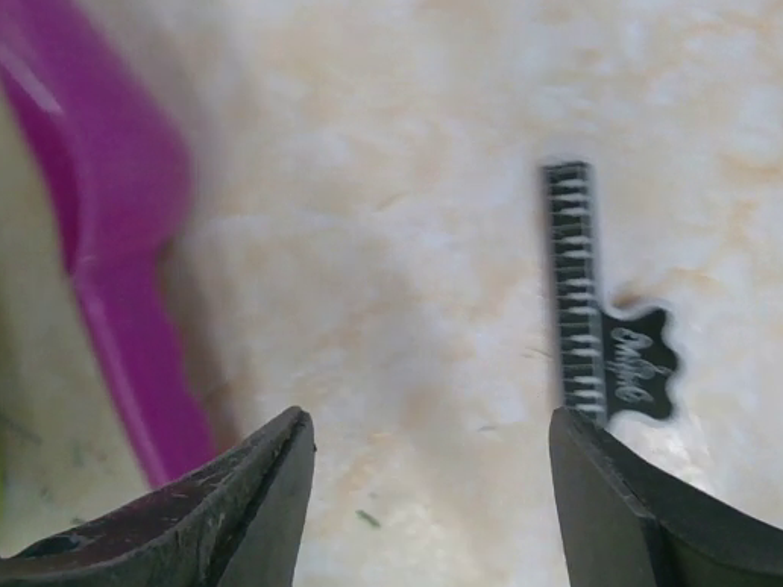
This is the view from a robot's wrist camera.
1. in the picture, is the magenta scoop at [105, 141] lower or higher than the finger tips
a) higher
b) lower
a) higher
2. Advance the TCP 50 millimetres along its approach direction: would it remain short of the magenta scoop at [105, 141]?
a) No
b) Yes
b) Yes
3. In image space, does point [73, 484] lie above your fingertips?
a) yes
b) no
b) no
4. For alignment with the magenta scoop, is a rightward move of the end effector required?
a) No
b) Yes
a) No
